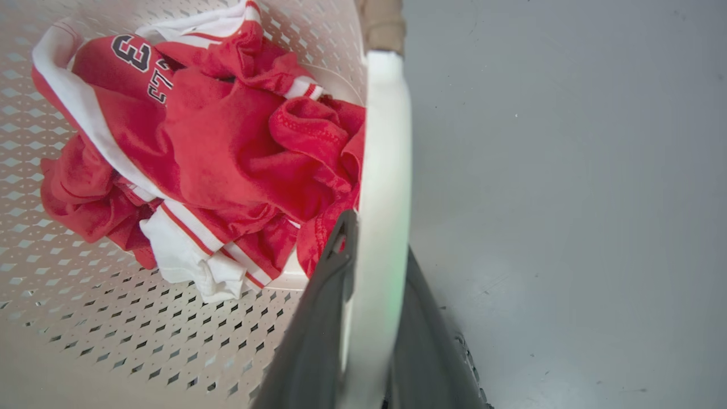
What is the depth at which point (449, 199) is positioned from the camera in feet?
1.409

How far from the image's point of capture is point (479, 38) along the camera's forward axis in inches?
15.22

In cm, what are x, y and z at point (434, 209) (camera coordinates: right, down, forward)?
(11.3, 1.4, 43.6)

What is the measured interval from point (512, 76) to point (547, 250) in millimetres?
257

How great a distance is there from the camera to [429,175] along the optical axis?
427 mm

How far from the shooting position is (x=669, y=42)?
354mm

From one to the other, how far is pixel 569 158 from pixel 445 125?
18.1 cm

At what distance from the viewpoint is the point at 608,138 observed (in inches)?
15.06

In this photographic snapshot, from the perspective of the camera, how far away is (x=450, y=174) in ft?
1.387

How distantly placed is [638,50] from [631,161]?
15.0 centimetres

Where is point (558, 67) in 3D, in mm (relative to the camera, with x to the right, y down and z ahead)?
(271, -182, 377)

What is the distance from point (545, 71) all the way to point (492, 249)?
26.2cm

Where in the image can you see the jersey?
(227, 142)

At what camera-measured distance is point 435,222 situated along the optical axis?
438 mm

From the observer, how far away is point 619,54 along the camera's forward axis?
36.5 cm
